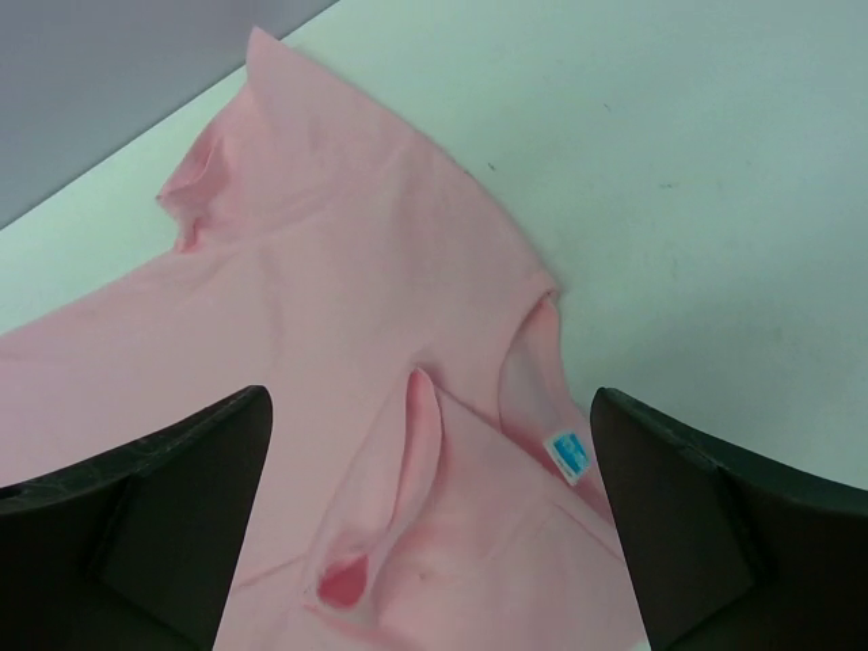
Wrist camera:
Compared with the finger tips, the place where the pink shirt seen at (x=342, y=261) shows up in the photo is higher.
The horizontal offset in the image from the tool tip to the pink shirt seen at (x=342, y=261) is 5 cm to the left.
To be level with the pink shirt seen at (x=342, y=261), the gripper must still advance 17 cm.
